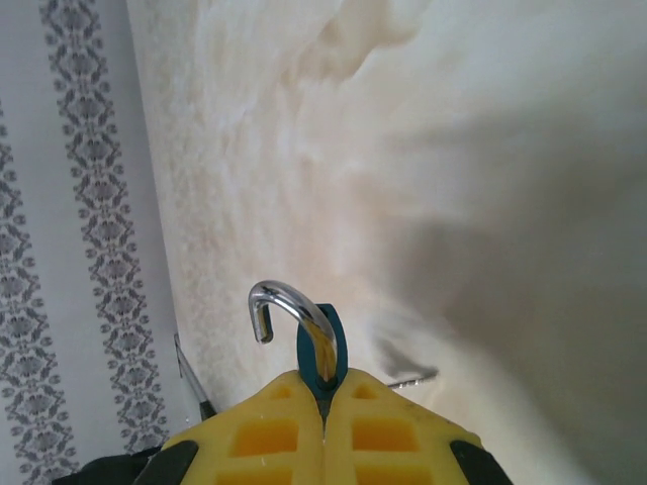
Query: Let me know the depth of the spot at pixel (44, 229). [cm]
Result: 54.9
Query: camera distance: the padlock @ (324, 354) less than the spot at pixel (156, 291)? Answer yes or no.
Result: Yes
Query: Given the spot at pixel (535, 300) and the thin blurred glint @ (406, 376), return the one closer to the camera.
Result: spot at pixel (535, 300)
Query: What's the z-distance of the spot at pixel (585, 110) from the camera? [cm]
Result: 6.6
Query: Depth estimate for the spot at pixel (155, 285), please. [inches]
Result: 24.5
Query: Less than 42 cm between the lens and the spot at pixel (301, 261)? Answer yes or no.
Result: Yes
